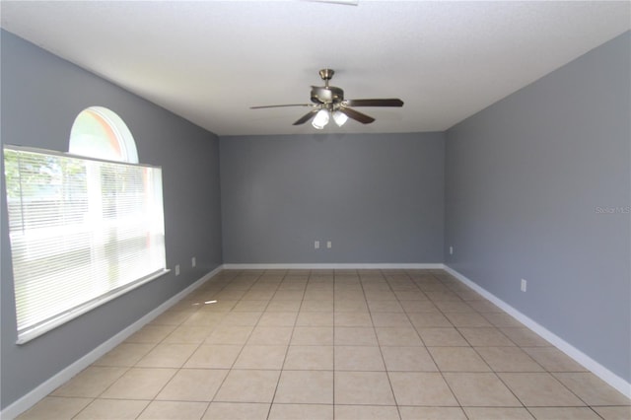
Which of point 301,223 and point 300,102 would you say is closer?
point 300,102

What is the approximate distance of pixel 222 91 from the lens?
2.94 metres

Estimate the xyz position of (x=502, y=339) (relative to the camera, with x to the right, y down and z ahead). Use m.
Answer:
(1.69, 1.17, 2.74)

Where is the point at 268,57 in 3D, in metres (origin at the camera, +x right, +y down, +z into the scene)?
(-0.34, -1.12, 2.23)

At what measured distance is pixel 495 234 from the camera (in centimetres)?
355

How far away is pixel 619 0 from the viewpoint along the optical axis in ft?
5.24

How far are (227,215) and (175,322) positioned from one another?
7.89ft

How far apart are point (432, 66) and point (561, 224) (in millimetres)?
1687

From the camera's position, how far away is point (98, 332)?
252 cm

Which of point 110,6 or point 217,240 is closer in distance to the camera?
point 110,6

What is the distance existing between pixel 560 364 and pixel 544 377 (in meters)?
0.28

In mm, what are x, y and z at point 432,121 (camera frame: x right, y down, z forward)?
(1688, -1275, 4379)

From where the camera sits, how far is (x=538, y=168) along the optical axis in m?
2.79

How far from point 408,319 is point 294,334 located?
1227 millimetres

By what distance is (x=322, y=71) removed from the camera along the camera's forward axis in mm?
2412

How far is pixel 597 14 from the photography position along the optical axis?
171cm

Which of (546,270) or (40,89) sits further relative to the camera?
(546,270)

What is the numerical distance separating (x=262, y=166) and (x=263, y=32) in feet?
11.3

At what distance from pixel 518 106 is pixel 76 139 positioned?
4.03 metres

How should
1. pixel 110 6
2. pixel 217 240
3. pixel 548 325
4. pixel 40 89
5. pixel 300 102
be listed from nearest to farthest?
pixel 110 6
pixel 40 89
pixel 548 325
pixel 300 102
pixel 217 240

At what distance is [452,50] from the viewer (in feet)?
7.01

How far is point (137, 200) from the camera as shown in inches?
124

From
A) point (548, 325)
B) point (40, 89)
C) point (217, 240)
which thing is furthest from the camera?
point (217, 240)
